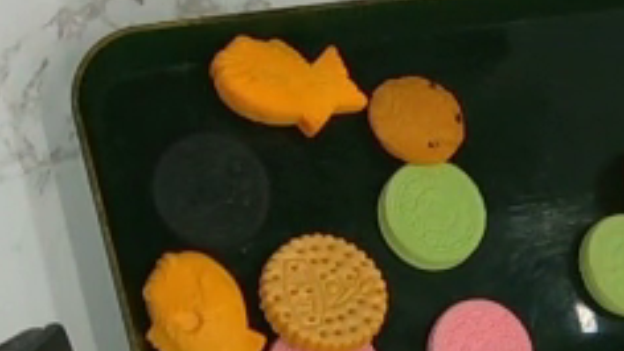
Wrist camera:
Was the camera aimed too far left to have the round black cookie located at (207, 178) centred?
Answer: No
Which way do you tap the round black cookie located at (207, 178), left or right in this view, to open the gap between it and the orange cookie located at (413, 112)?
Answer: Left
In a right-to-left scan of the image, is the orange cookie located at (413, 112) met after or before the midpoint?
Answer: Before
